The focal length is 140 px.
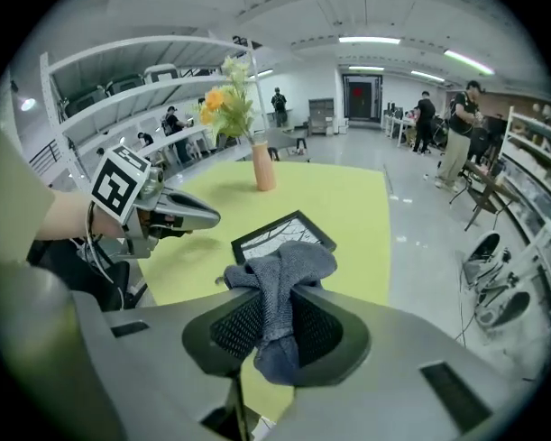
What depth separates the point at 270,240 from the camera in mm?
247

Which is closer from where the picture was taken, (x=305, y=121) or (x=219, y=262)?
(x=219, y=262)

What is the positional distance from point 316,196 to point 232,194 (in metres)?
0.255

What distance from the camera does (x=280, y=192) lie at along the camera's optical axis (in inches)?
14.78

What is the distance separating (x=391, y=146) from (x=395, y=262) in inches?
154.15

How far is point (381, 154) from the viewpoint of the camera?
247.1cm

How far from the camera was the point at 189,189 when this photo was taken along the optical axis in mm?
537

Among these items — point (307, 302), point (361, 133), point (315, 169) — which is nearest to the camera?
point (307, 302)

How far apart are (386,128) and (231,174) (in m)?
6.539

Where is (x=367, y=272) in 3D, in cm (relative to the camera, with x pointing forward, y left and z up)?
(17.5, -13.9, -8.0)

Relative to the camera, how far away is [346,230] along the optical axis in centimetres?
24.1

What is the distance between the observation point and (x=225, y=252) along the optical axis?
24.8cm

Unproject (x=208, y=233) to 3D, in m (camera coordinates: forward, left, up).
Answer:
(0.297, 0.154, -0.030)

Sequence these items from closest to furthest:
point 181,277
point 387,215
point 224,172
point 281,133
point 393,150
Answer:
point 181,277
point 387,215
point 224,172
point 281,133
point 393,150

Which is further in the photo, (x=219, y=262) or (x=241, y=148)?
(x=241, y=148)

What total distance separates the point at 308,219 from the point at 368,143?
174.68 inches

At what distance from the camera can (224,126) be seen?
0.821 ft

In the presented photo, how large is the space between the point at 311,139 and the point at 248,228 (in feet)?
15.237

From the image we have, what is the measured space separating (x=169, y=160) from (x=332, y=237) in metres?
5.947

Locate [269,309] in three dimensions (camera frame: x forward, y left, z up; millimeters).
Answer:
(79, 4, -58)

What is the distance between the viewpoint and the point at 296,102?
12.462 ft

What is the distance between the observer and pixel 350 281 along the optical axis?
0.173 metres

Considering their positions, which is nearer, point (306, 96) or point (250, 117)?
point (250, 117)
